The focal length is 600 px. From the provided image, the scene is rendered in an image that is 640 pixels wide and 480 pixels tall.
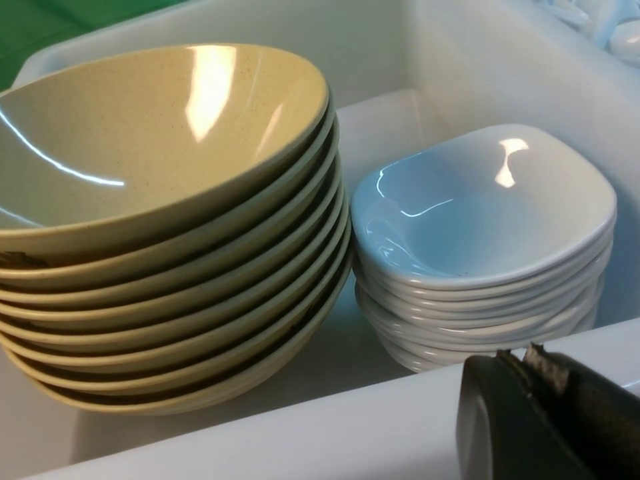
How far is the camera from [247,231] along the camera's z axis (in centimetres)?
27.6

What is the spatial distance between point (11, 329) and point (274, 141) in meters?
0.177

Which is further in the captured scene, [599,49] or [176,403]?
[599,49]

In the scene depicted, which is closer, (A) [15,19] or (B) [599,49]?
(B) [599,49]

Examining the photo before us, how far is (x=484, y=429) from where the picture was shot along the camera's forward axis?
0.336 ft

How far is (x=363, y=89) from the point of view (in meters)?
0.661

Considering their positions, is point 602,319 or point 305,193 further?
point 602,319

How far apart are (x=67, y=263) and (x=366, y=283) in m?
0.168

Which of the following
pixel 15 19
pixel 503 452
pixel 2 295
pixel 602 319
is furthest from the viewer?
pixel 15 19

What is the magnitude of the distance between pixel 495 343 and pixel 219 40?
0.424 meters

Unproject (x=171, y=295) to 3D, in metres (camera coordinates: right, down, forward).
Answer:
(-0.066, 0.025, 0.266)

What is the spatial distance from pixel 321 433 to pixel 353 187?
14.32 inches

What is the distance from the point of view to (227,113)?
0.388m

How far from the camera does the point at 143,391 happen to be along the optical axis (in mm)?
302

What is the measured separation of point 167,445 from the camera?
212mm

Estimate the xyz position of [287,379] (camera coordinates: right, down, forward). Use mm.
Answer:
(-21, 90, 389)

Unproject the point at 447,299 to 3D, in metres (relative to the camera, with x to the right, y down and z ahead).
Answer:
(0.063, 0.030, 0.305)

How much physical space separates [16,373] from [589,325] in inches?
12.72

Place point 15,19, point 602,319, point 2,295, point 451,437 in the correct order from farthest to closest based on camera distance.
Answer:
point 15,19, point 602,319, point 2,295, point 451,437

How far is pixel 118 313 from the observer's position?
264mm

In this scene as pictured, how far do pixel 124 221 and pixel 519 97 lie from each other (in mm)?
298

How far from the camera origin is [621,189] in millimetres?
329

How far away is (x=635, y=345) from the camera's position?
0.205 metres
